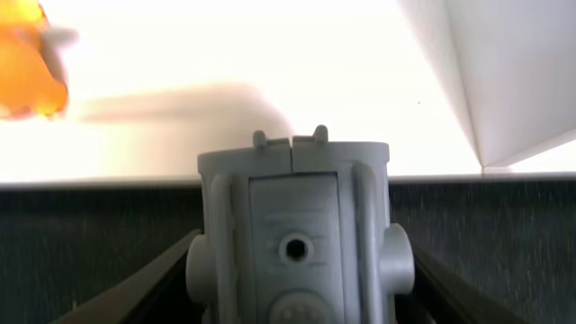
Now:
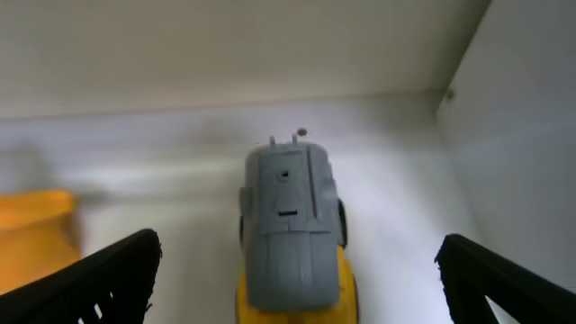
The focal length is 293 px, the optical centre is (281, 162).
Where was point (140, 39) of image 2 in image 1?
out of view
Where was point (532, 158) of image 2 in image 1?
out of view
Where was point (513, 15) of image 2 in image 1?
out of view
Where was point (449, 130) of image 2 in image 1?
out of view
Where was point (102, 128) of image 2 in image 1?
out of view
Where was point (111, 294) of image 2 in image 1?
on the gripper
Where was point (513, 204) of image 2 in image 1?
[499, 36]
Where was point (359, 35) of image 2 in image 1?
out of view
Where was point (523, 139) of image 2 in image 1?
out of view
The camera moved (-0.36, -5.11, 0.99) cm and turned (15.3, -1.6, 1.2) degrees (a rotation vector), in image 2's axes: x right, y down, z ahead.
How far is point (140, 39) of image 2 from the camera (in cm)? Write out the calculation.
Same point in image 1: out of view, so can't triangulate
Estimated depth: about 20.7 cm
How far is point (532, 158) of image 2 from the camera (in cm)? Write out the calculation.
Same point in image 1: out of view, so can't triangulate
Estimated depth: about 14.4 cm
